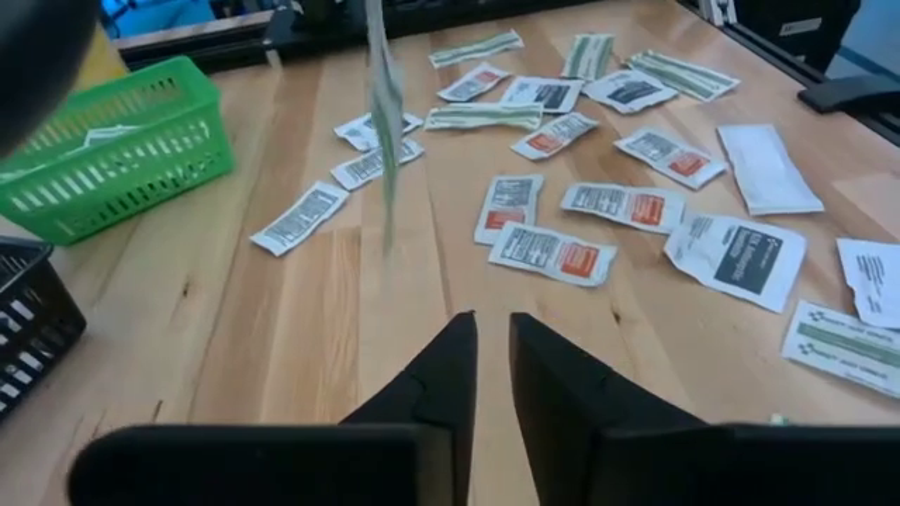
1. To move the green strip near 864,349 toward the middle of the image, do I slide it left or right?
left
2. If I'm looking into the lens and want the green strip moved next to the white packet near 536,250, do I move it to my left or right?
right
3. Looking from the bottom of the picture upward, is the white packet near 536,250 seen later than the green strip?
yes
